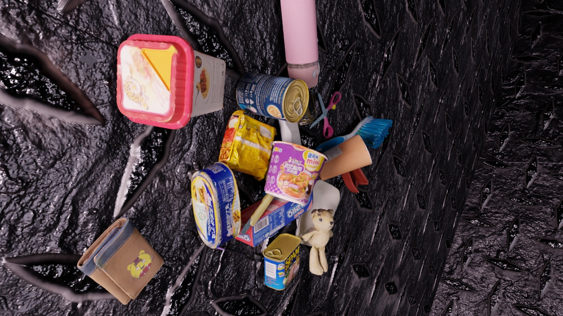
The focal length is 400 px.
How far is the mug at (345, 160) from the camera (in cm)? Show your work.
Endpoints: (319, 175), (371, 157)
Physical size ≈ 12.9 cm
Size in the image = √((371 - 319)² + (175 - 157)²) = 55 px
Distance = focal length × physical size / size in the image = 400 × 12.9 / 55 = 93.8 cm
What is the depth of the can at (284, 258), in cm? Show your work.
Endpoints: (283, 233), (278, 290)
Physical size ≈ 12.8 cm
Size in the image = √((283 - 278)² + (290 - 233)²) = 57 px
Distance = focal length × physical size / size in the image = 400 × 12.8 / 57 = 89.8 cm
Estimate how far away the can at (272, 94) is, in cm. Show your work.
Endpoints: (236, 91), (308, 103)
Physical size ≈ 13.1 cm
Size in the image = √((308 - 236)² + (103 - 91)²) = 73 px
Distance = focal length × physical size / size in the image = 400 × 13.1 / 73 = 71.8 cm
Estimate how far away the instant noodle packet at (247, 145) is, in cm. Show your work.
Endpoints: (254, 118), (239, 171)
Physical size ≈ 10.3 cm
Size in the image = √((254 - 239)² + (171 - 118)²) = 55 px
Distance = focal length × physical size / size in the image = 400 × 10.3 / 55 = 74.9 cm
